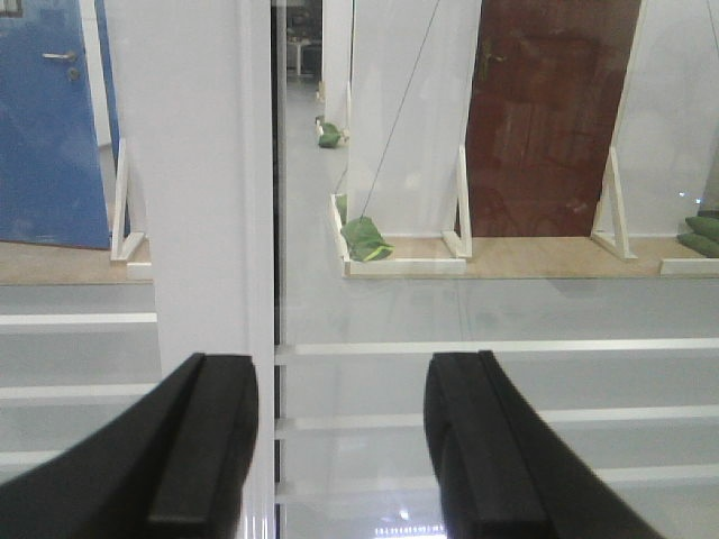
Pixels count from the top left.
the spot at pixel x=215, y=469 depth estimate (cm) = 8.1
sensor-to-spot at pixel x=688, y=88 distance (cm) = 37.1
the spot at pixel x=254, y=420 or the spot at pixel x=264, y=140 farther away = spot at pixel x=264, y=140
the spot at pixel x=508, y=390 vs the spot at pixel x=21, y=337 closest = spot at pixel x=508, y=390
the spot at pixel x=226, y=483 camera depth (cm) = 8.2
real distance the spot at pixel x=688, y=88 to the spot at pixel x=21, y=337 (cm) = 49.3
